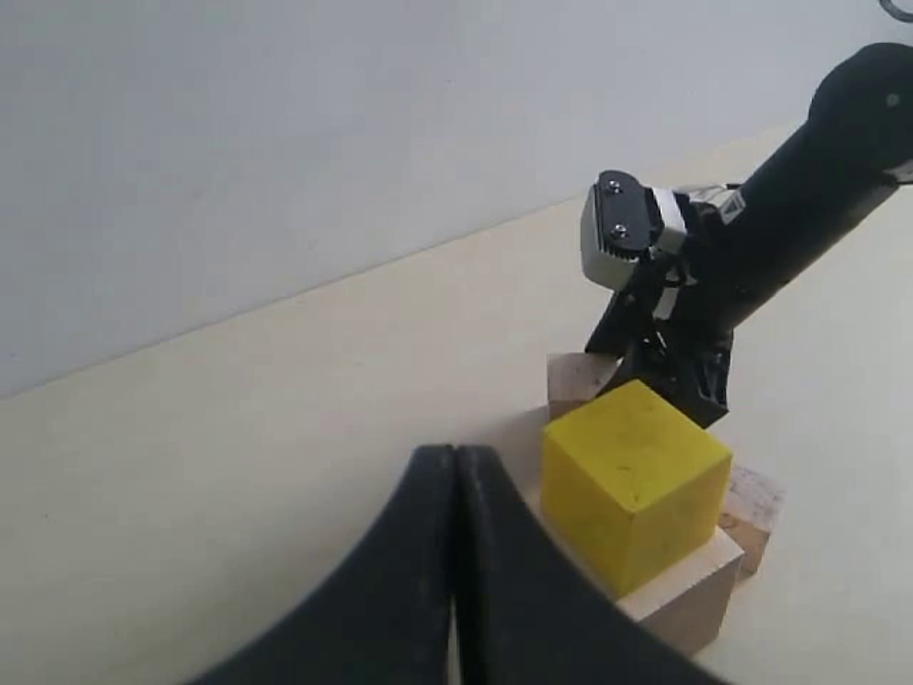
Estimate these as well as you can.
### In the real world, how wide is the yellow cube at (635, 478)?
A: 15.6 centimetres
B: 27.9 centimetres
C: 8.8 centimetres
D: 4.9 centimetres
C

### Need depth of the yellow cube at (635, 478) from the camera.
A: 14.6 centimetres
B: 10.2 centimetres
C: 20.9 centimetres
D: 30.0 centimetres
D

